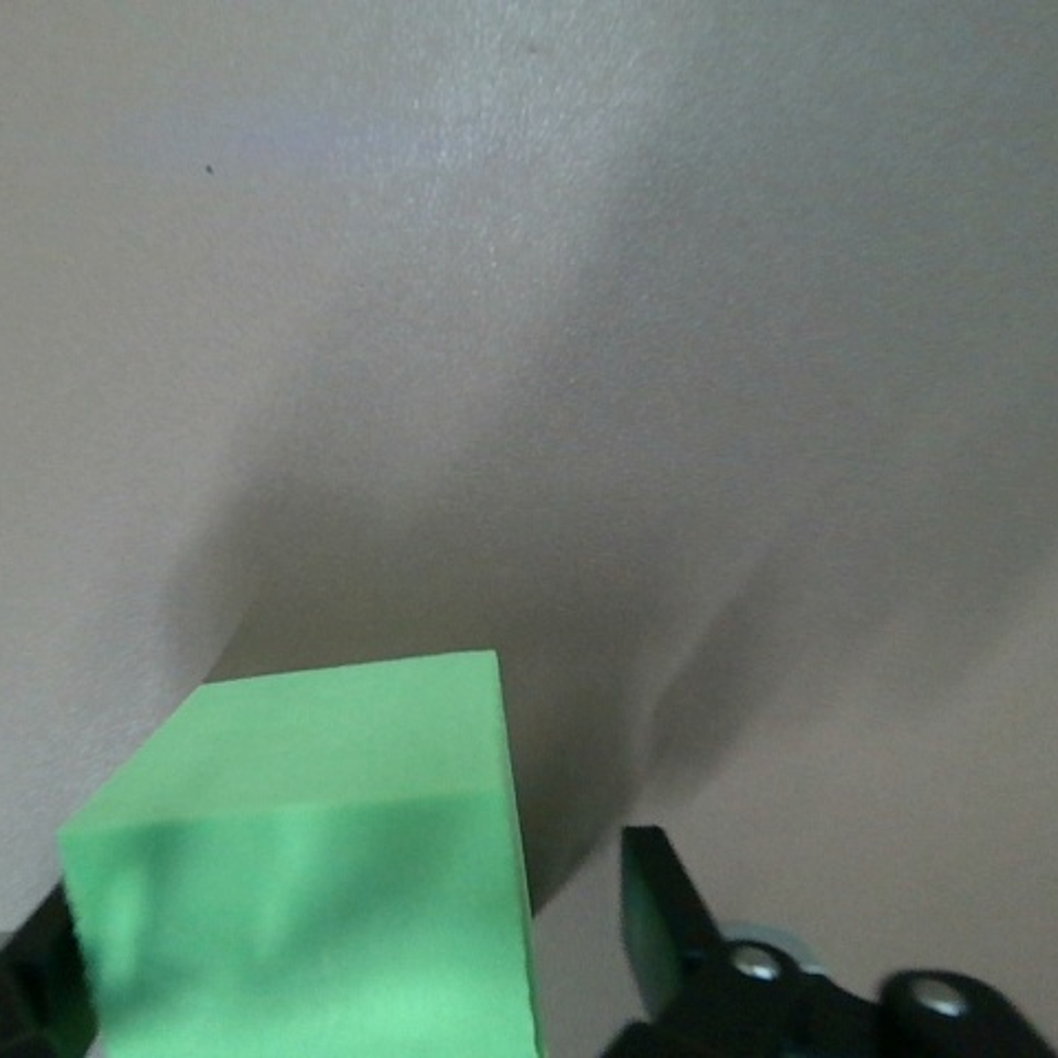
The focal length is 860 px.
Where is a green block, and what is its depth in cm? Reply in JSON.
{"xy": [296, 876], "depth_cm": 10.6}
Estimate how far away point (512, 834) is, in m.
0.106
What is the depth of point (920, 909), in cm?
16.9
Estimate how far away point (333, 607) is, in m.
0.165
